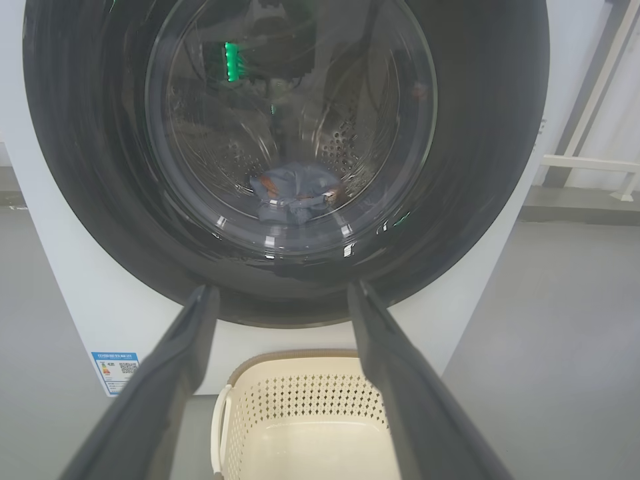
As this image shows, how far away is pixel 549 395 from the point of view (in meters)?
0.655

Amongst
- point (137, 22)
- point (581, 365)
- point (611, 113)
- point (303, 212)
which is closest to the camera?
point (137, 22)

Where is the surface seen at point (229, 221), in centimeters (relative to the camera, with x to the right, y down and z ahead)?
(-11.5, -2.4, 41.0)

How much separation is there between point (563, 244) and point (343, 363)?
3.865 feet

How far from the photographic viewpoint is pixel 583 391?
67.2 centimetres

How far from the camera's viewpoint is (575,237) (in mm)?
1326

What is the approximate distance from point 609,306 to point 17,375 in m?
1.463

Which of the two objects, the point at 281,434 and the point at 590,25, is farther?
the point at 281,434

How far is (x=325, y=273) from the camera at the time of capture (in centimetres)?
41.6

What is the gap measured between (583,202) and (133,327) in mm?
1752

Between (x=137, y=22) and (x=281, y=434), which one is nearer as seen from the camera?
(x=137, y=22)

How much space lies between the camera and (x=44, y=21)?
240mm

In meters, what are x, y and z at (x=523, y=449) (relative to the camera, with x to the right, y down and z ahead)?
(0.352, 0.361, 0.550)

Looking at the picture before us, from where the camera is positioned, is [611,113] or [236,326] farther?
[611,113]

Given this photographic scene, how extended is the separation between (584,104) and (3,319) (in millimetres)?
2018

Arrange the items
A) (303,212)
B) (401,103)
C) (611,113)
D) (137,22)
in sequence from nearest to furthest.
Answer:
(137,22) < (401,103) < (303,212) < (611,113)

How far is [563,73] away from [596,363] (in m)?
0.707

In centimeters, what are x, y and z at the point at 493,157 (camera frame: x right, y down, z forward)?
(18.1, -8.6, 35.3)

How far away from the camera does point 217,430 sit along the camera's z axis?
1.181 ft

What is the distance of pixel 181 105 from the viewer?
0.343 meters

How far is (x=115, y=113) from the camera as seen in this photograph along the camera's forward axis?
11.98 inches

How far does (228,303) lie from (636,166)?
1.803 m

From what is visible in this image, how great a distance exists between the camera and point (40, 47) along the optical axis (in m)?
0.241
